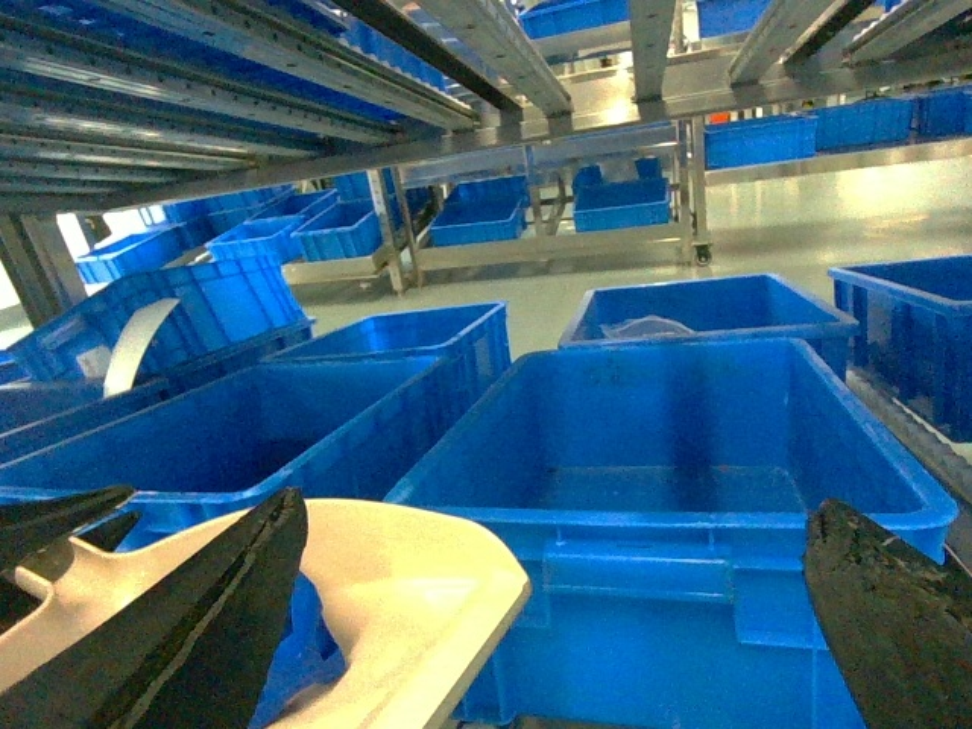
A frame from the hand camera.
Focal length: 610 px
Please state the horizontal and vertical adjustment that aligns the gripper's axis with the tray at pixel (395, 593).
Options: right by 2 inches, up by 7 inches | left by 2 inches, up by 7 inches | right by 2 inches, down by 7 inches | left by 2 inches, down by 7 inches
left by 2 inches, down by 7 inches
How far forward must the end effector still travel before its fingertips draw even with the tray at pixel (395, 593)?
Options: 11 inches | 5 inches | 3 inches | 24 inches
5 inches
